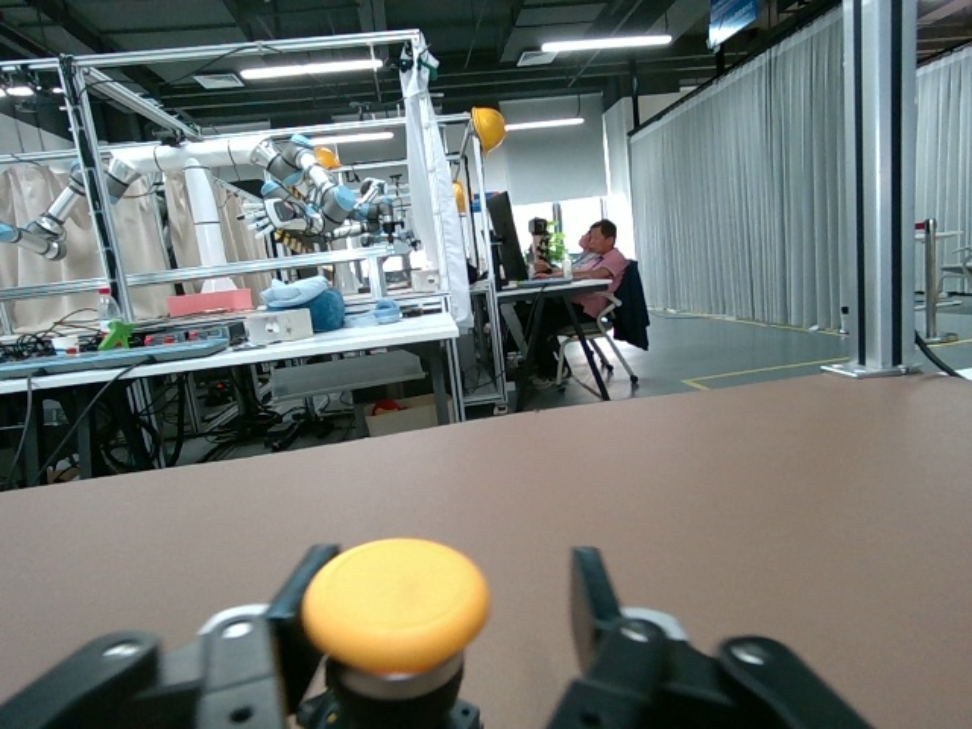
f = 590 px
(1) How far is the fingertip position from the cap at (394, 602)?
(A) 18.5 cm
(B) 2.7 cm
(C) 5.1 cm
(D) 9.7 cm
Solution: C
